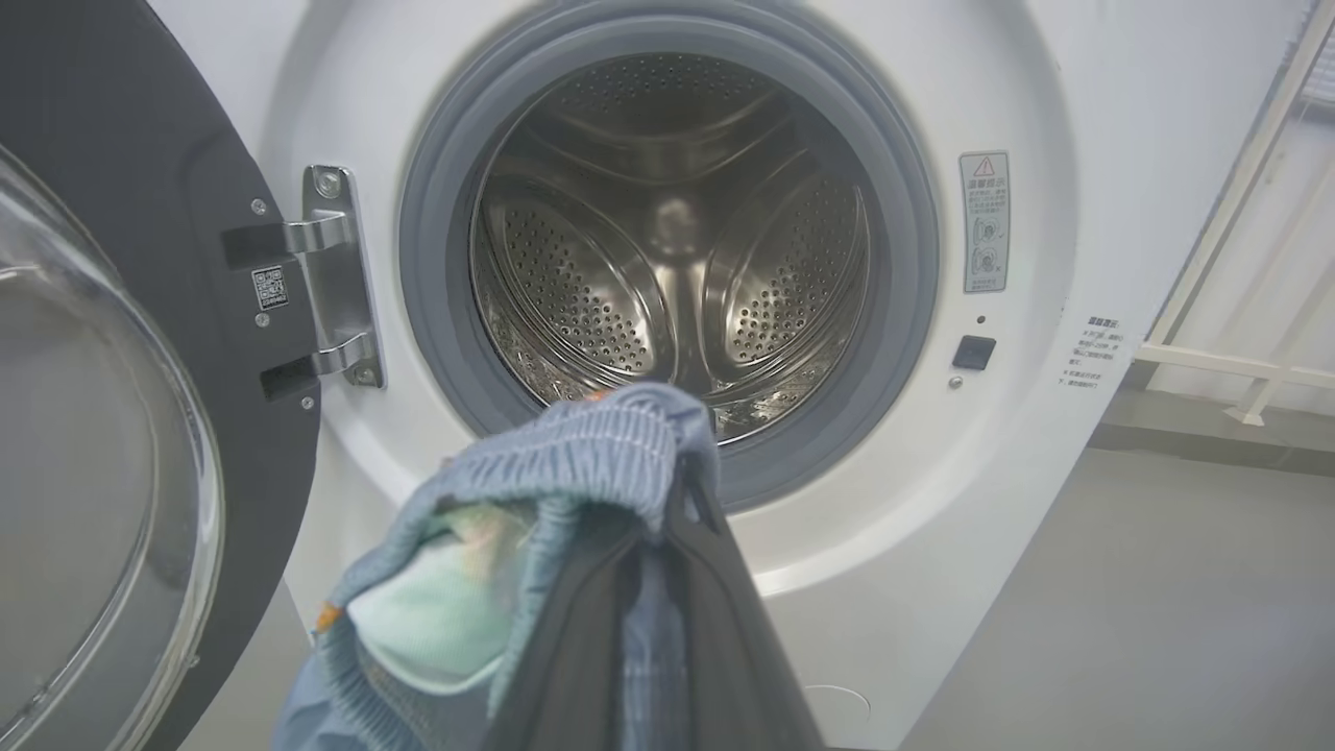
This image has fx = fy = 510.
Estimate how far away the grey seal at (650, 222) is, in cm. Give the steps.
Physical span ≈ 30.3 cm
Edges: (413, 151), (932, 308)
Apparent span = √((932 − 413)² + (308 − 151)²) = 542 px
Distance from the camera = focal length × physical span ÷ apparent span = 510 × 30.3 ÷ 542 = 28.5 cm
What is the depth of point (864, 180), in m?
0.274
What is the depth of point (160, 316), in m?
0.195
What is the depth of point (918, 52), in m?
0.241
